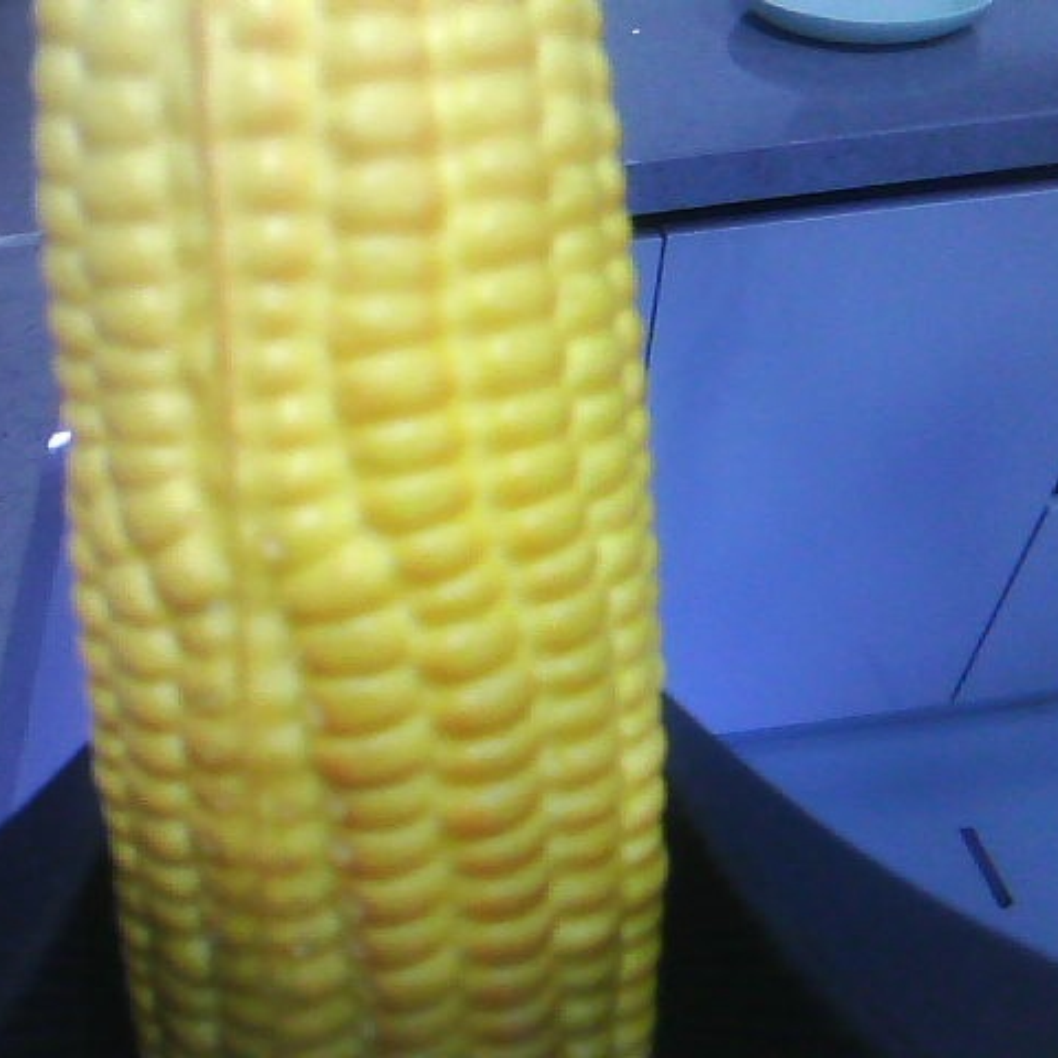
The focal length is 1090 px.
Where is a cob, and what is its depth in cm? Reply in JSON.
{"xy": [347, 325], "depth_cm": 7.0}
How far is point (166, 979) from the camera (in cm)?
8.5
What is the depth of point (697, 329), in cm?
84.4
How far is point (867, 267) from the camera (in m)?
0.741
